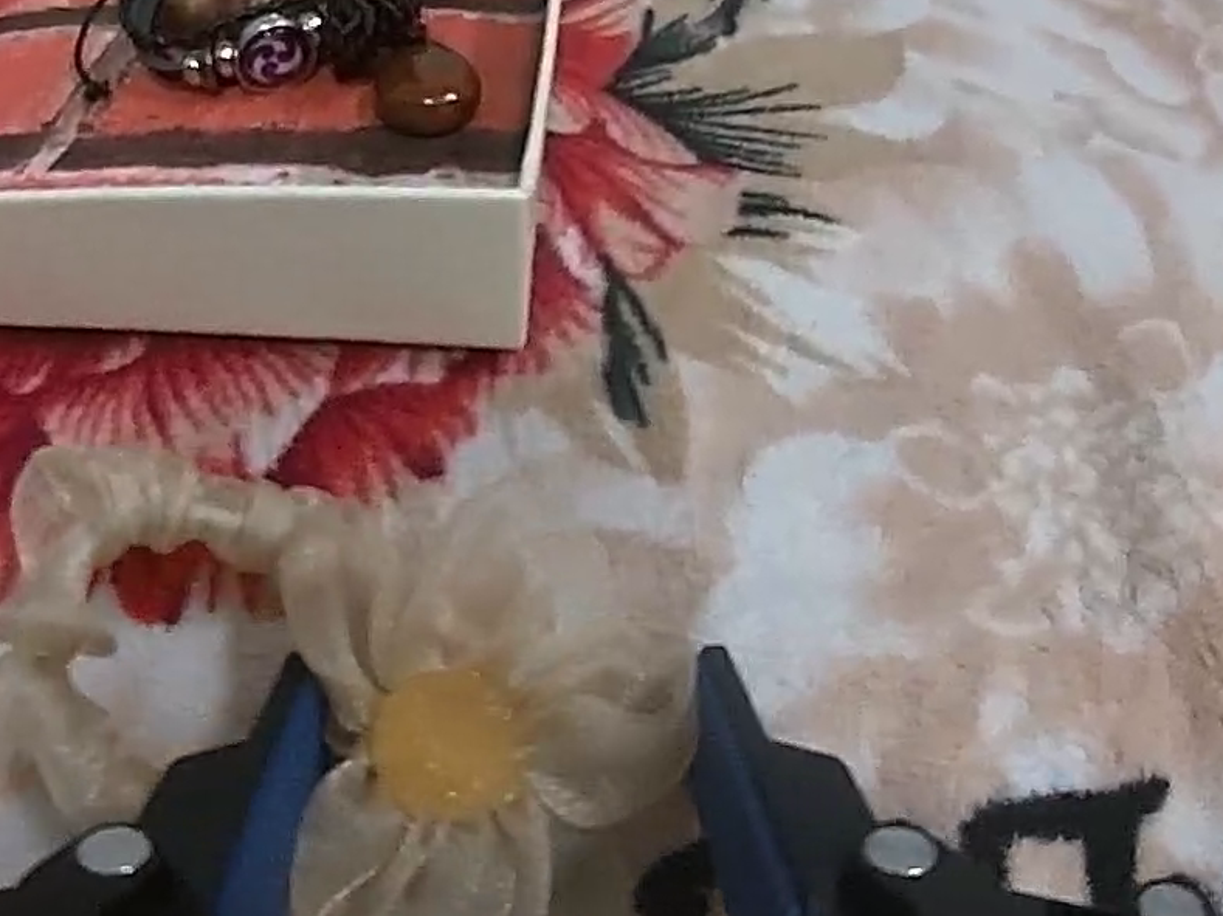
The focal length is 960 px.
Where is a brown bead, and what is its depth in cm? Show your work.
Position in the image: (425, 86)
Edge pixels: (375, 94), (479, 84)
Span in the image = √((479 − 375)² + (94 − 84)²) = 104 px
Actual span ≈ 2.3 cm
Distance = focal length × actual span / span in the image = 960 × 2.3 / 104 = 21.2 cm
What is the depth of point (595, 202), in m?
0.197
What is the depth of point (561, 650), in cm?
12.2
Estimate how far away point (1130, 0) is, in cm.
26.2
